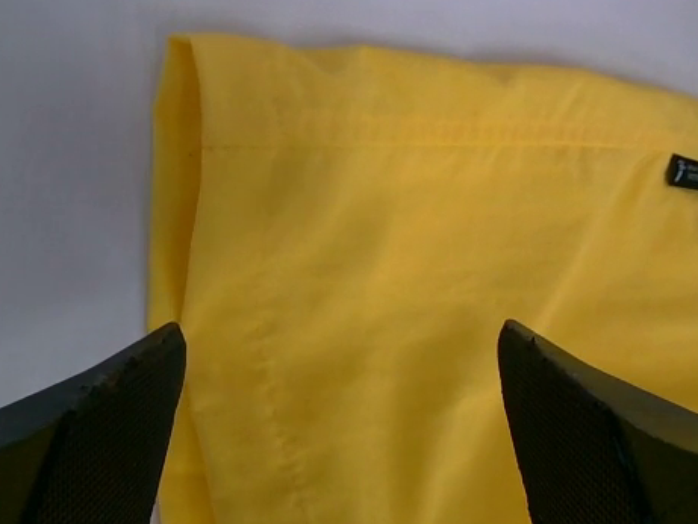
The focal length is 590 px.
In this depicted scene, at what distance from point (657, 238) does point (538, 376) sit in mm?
198

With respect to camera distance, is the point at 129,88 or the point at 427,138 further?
the point at 427,138

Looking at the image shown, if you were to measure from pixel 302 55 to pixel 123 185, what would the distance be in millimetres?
69

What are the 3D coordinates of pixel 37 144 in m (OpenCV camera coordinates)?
(-0.082, -0.031, 0.154)

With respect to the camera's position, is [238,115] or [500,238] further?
[500,238]

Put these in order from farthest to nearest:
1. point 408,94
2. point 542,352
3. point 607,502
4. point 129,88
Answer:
1. point 408,94
2. point 129,88
3. point 542,352
4. point 607,502

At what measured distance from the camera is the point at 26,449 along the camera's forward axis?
0.248ft

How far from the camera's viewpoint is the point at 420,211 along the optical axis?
0.702 feet

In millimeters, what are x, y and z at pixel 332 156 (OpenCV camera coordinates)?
(-6, -35, 196)

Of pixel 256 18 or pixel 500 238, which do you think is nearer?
pixel 256 18

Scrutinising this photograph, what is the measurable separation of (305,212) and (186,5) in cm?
7.0

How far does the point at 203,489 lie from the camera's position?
18.6 centimetres

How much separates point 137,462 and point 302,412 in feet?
0.281

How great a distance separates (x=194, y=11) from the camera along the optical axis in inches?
6.72

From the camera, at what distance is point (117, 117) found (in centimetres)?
16.4

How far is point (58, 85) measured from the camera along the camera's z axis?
0.508ft

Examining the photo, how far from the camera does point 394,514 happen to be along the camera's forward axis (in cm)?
20.8

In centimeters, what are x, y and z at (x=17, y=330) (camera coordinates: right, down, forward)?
(-8.9, 1.8, 15.8)

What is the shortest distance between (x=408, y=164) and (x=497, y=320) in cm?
7.1

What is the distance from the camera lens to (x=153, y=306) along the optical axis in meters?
0.176

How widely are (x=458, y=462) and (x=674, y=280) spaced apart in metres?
0.149

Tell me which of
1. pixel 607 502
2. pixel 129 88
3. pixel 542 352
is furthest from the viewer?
pixel 129 88

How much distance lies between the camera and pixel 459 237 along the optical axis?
22.3 centimetres
